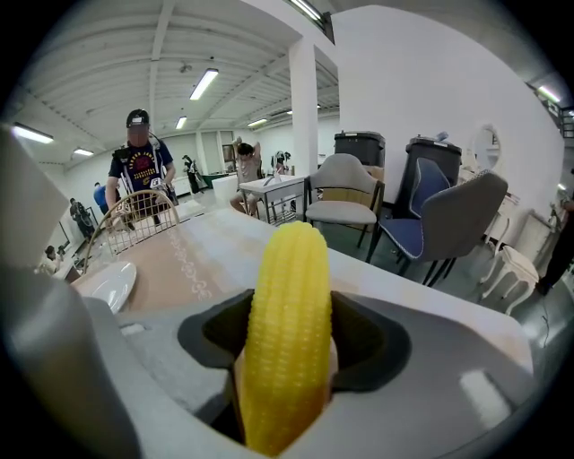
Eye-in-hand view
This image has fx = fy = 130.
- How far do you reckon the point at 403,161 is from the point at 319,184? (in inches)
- Approx. 62.9 in.
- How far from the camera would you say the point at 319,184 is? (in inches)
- Approx. 37.7 in.
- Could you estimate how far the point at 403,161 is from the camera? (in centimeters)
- Approx. 147.9 cm.
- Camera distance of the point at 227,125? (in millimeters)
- Approx. 4684 mm.
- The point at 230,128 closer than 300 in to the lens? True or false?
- True.
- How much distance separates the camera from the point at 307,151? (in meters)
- Approx. 1.487 m.
